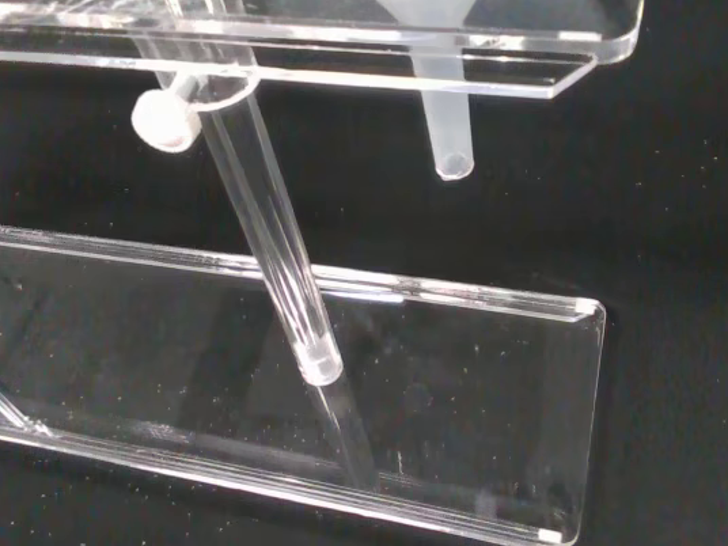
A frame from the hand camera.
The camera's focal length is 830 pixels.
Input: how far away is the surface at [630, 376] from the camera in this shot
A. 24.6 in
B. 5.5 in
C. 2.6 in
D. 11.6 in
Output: D.
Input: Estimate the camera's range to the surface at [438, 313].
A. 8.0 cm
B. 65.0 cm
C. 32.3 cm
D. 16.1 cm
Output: C.
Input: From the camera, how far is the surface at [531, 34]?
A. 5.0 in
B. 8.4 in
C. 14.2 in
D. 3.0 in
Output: A.
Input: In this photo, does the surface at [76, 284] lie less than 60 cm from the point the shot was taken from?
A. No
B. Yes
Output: B.
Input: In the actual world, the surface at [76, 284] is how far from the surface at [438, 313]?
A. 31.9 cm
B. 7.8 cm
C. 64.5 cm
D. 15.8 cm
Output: D.
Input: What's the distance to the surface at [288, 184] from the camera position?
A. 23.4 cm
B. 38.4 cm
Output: B.
